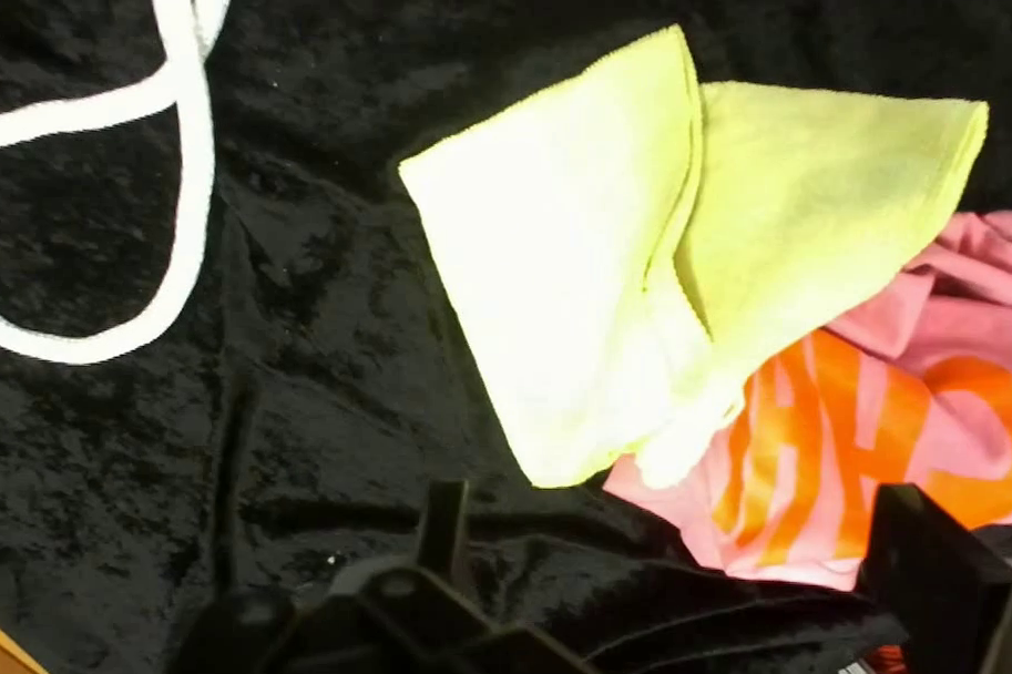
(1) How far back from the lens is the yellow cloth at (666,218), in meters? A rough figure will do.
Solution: 0.30 m.
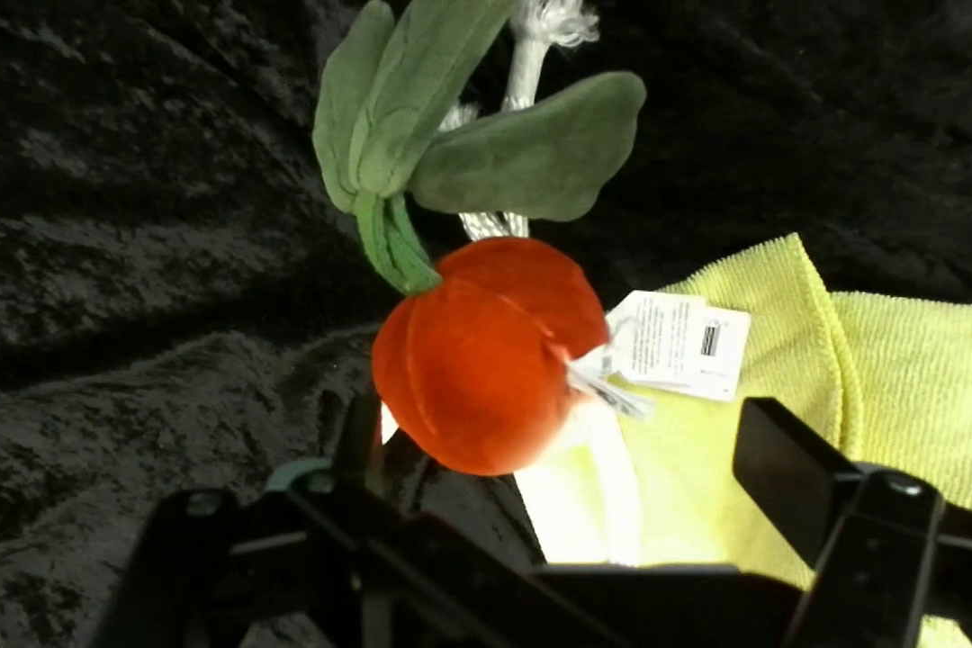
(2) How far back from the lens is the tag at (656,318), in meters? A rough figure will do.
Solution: 0.24 m.
